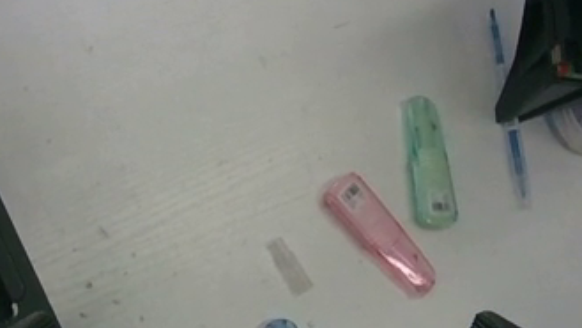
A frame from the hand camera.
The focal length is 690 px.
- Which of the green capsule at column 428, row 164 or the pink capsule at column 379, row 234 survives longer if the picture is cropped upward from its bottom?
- the green capsule
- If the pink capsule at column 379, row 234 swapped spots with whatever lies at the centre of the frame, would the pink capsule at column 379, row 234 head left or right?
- left
